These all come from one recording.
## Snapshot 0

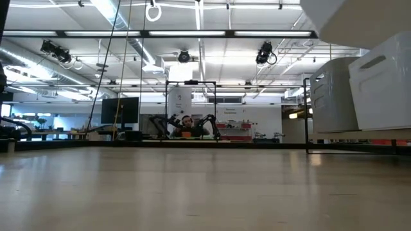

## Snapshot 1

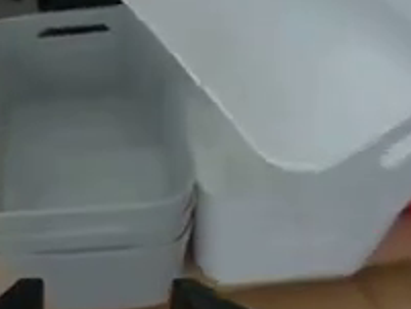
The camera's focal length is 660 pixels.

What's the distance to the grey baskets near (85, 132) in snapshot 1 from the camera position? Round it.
Looks like 58 cm.

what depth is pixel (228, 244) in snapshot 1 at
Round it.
44 cm or so.

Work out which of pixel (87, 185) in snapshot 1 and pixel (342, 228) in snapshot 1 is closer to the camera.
Pixel (342, 228) in snapshot 1 is closer.

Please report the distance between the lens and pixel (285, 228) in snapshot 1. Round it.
It's about 44 cm away.

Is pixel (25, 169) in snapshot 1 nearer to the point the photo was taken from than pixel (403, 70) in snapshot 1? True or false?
false

